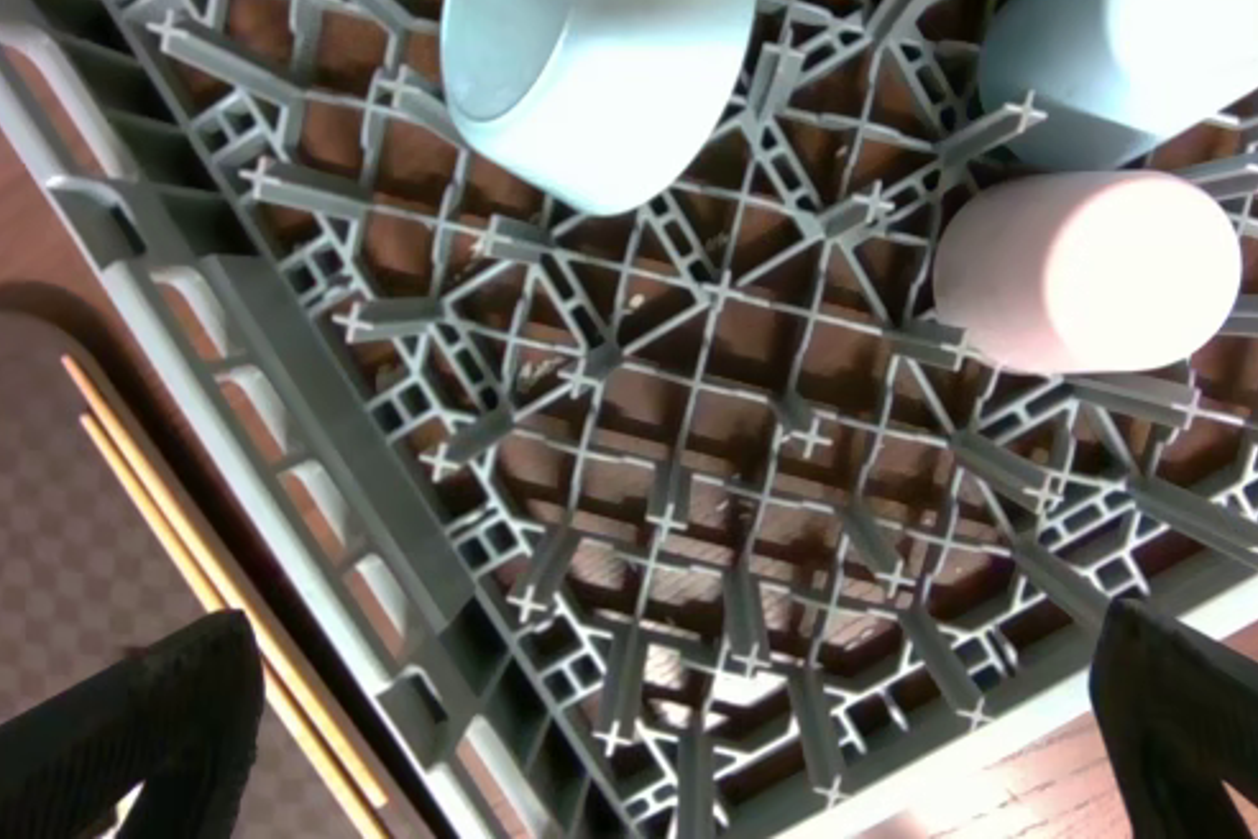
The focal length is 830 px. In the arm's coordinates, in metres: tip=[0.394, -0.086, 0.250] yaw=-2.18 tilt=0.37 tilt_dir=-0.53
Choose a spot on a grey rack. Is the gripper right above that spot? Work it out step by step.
Grey rack: at (706, 431)
Spot straight below the gripper: (695, 425)
Gap right in the picture ≈ 0.005 m
Gap up in the picture ≈ -0.002 m
Picture right, in the arm's axes = (cos(yaw), sin(yaw)) = (cos(-2.18), sin(-2.18)) = (-0.572, -0.820)
Picture up, in the arm's axes = (-sin(yaw), cos(yaw)) = (0.820, -0.572)
Move = gap right · picture right + gap up · picture up = 0.005 · (-0.572, -0.820) + (-0.002) · (0.820, -0.572) = (-0.004, -0.003) m
Target = tip + move = (0.394, -0.086) + (-0.004, -0.003) = (0.390, -0.089) m
Length of the move = √((-0.004)² + (-0.003)²) = 0.005 m
Lined up (within 0.02 m)? 0.005 < 0.02, so yes
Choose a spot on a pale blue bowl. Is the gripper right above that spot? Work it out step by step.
Pale blue bowl: at (591, 47)
Spot straight below the gripper: (695, 425)
Gap right in the picture ≈ -0.028 m
Gap up in the picture ≈ 0.118 m
Picture right, in the arm's axes = (cos(yaw), sin(yaw)) = (cos(-2.18), sin(-2.18)) = (-0.572, -0.820)
Picture up, in the arm's axes = (-sin(yaw), cos(yaw)) = (0.820, -0.572)
Move = gap right · picture right + gap up · picture up = -0.028 · (-0.572, -0.820) + 0.118 · (0.820, -0.572) = (0.113, -0.045) m
Target = tip + move = (0.394, -0.086) + (0.113, -0.045) = (0.507, -0.131) m
Length of the move = √(0.113² + (-0.045)²) = 0.122 m
Lined up (within 0.02 m)? 0.122 ≥ 0.02, so no
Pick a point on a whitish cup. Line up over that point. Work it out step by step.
Whitish cup: at (1090, 264)
Spot straight below the gripper: (695, 425)
Gap right in the picture ≈ 0.116 m
Gap up in the picture ≈ 0.060 m
Picture right, in the arm's axes = (cos(yaw), sin(yaw)) = (cos(-2.18), sin(-2.18)) = (-0.572, -0.820)
Picture up, in the arm's axes = (-sin(yaw), cos(yaw)) = (0.820, -0.572)
Move = gap right · picture right + gap up · picture up = 0.116 · (-0.572, -0.820) + 0.060 · (0.820, -0.572) = (-0.017, -0.129) m
Target = tip + move = (0.394, -0.086) + (-0.017, -0.129) = (0.377, -0.215) m
Length of the move = √((-0.017)² + (-0.129)²) = 0.130 m
Lined up to begin with (within 0.02 m)? 0.130 ≥ 0.02, so no
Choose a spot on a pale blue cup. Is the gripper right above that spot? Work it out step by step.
Pale blue cup: at (1141, 21)
Spot straight below the gripper: (695, 425)
Gap right in the picture ≈ 0.127 m
Gap up in the picture ≈ 0.129 m
Picture right, in the arm's axes = (cos(yaw), sin(yaw)) = (cos(-2.18), sin(-2.18)) = (-0.572, -0.820)
Picture up, in the arm's axes = (-sin(yaw), cos(yaw)) = (0.820, -0.572)
Move = gap right · picture right + gap up · picture up = 0.127 · (-0.572, -0.820) + 0.129 · (0.820, -0.572) = (0.033, -0.178) m
Target = tip + move = (0.394, -0.086) + (0.033, -0.178) = (0.427, -0.264) m
Length of the move = √(0.033² + (-0.178)²) = 0.181 m
Lined up (within 0.02 m)? 0.181 ≥ 0.02, so no
